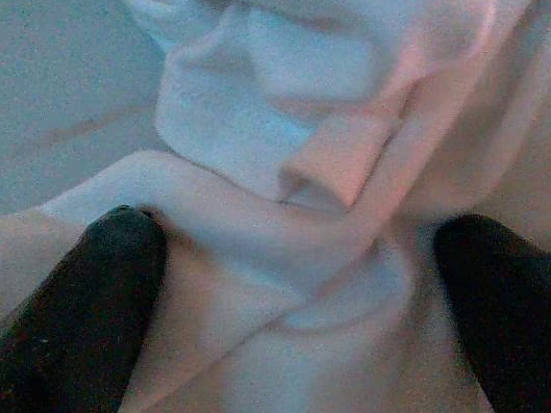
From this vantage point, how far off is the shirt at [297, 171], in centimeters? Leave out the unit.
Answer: 8.1
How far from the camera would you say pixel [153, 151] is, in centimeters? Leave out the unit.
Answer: 9.1
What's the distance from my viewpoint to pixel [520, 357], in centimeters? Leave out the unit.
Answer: 7.3
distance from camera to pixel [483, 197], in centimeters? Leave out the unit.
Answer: 9.4
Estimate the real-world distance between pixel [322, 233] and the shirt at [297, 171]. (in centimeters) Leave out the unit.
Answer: 1.3
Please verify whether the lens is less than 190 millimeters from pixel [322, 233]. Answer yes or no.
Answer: Yes.
